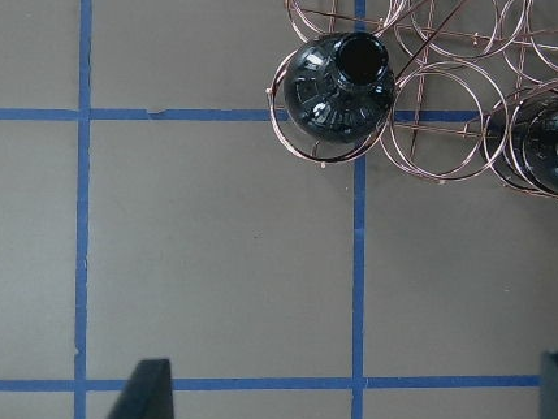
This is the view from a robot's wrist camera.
Teleop check: in the wrist view, should I jog up or down to line up with the bottle located at column 340, row 77, and how far? Roughly is fine. 0.08 m up
What distance along the pointing axis separates the jaws from the bottle located at column 340, row 77? Roughly is fine. 0.13 m
